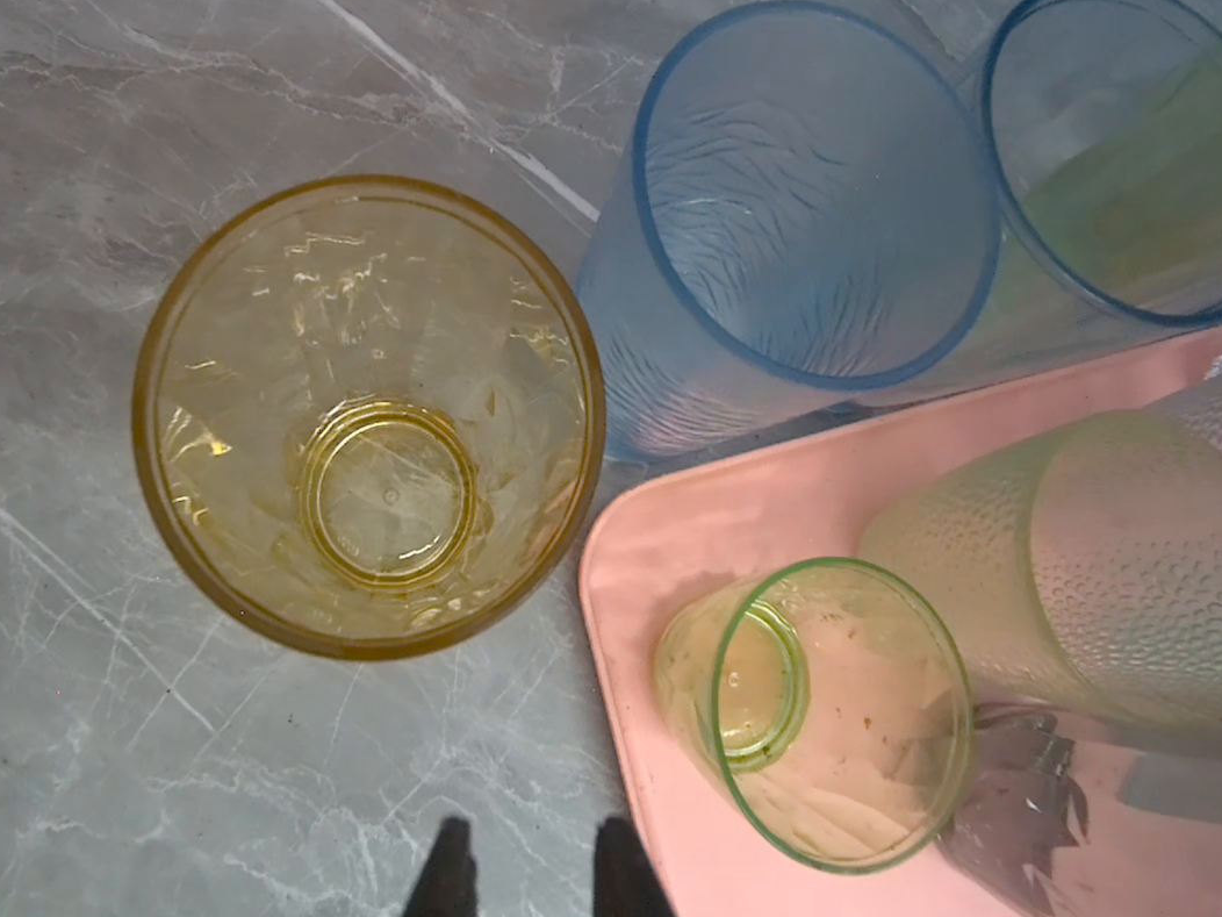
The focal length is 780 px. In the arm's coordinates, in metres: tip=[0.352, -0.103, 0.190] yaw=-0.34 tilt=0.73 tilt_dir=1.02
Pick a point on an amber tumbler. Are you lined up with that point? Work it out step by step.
Amber tumbler: at (371, 418)
Going straight down, the gripper lands at: (450, 713)
Error right in the picture ≈ -0.030 m
Error up in the picture ≈ 0.093 m
Picture right, in the arm's axes = (cos(yaw), sin(yaw)) = (cos(-0.34), sin(-0.34)) = (0.943, -0.333)
Picture up, in the arm's axes = (-sin(yaw), cos(yaw)) = (0.333, 0.943)
Move = error right · picture right + error up · picture up = -0.030 · (0.943, -0.333) + 0.093 · (0.333, 0.943) = (0.003, 0.098) m
Target = tip + move = (0.352, -0.103) + (0.003, 0.098) = (0.355, -0.005) m
Distance to move = √(0.003² + 0.098²) = 0.098 m
Lined up (within 0.02 m)? 0.098 ≥ 0.02, so no
